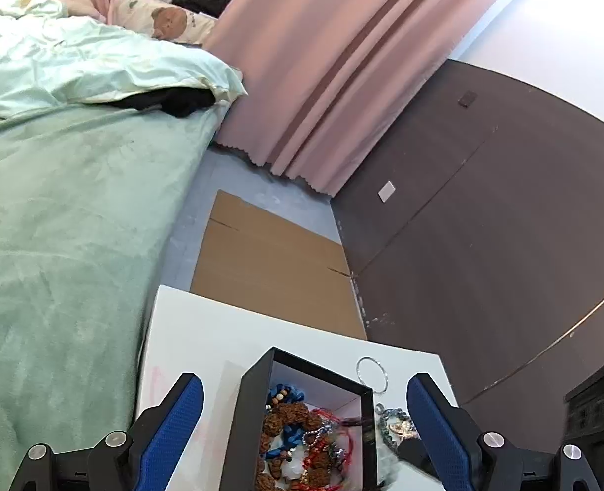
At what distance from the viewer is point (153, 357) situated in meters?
0.212

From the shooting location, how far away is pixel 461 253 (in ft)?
2.965

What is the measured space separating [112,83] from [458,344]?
41.77 inches

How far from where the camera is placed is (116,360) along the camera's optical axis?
19.6 cm

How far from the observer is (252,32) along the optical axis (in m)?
1.207

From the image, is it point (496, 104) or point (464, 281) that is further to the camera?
point (496, 104)

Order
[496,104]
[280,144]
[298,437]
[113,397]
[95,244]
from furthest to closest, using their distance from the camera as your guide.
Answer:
[280,144] > [496,104] > [95,244] > [298,437] > [113,397]

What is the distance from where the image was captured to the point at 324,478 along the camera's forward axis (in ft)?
0.630

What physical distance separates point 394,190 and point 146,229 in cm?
123.0

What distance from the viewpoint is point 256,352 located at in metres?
0.277

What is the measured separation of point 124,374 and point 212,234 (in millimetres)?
911

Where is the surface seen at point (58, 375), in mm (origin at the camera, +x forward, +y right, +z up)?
(153, -177, -84)

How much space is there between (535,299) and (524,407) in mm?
277

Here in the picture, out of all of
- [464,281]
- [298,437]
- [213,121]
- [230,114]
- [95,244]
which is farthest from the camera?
[230,114]

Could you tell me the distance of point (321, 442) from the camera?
21.5cm

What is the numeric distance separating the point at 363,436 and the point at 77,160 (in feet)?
1.517

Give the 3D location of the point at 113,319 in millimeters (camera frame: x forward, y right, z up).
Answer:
(217, -159, -57)

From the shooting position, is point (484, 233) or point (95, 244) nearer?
point (95, 244)

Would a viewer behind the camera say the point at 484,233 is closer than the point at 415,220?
Yes

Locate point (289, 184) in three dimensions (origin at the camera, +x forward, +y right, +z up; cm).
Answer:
(174.6, -7.1, 35.1)

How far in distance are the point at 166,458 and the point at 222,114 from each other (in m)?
0.885

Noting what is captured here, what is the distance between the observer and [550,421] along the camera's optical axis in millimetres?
435

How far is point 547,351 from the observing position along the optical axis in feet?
1.733
